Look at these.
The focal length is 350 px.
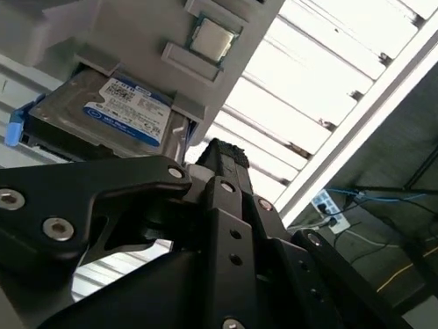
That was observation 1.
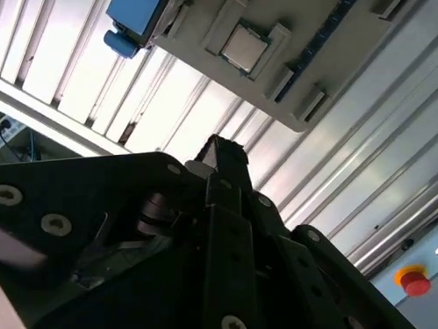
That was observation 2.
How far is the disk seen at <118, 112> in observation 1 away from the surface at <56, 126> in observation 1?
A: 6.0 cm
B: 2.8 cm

A

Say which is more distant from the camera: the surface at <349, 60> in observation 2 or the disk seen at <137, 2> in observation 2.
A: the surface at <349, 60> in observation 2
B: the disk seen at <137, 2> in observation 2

A

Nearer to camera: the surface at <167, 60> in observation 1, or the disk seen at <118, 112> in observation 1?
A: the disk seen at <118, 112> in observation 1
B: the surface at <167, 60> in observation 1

A

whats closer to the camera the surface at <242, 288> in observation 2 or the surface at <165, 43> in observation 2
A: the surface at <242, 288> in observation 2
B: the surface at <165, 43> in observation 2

A

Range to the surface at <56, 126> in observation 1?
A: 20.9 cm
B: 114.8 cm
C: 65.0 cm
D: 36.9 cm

A

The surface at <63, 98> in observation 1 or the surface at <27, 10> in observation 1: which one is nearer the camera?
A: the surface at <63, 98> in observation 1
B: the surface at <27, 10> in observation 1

B

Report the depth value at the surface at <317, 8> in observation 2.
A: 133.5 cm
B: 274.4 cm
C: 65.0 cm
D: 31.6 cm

D

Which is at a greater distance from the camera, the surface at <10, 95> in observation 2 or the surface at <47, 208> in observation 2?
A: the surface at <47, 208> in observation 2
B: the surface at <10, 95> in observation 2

B

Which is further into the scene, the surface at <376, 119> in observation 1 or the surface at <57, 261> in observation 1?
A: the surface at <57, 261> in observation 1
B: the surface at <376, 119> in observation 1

B

